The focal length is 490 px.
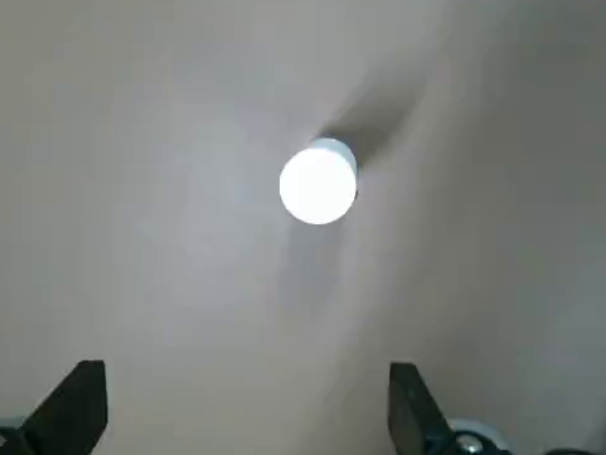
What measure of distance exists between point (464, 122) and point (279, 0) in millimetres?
237

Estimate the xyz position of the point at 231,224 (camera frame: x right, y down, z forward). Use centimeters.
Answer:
(-8.6, -0.3, 58.1)

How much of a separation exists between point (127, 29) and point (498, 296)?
51.9 cm

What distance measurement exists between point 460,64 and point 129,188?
401 mm

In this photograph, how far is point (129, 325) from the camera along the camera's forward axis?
0.628m

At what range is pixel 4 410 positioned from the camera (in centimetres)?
68.2

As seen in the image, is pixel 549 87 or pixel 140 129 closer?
pixel 549 87

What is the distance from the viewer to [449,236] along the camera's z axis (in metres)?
0.557

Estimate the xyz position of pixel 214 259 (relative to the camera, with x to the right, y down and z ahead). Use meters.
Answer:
(-0.108, 0.038, 0.593)

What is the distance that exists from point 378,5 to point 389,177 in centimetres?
18.1

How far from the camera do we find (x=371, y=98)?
0.530 m

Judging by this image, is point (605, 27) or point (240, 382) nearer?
point (605, 27)

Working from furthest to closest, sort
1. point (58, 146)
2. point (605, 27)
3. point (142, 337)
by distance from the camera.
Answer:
point (142, 337) → point (58, 146) → point (605, 27)

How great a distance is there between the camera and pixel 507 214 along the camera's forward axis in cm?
54.5

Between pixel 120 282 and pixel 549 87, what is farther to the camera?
pixel 120 282

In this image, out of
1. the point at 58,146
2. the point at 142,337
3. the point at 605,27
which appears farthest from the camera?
the point at 142,337

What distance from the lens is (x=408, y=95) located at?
525 mm

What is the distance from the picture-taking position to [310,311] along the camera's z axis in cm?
59.6

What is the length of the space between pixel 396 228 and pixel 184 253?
255 mm

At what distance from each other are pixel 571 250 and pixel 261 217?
1.129 ft

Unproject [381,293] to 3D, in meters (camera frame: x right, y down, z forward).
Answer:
(0.090, 0.076, 0.582)

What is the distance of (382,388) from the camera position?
24.04 inches

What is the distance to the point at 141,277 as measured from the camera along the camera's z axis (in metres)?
0.609
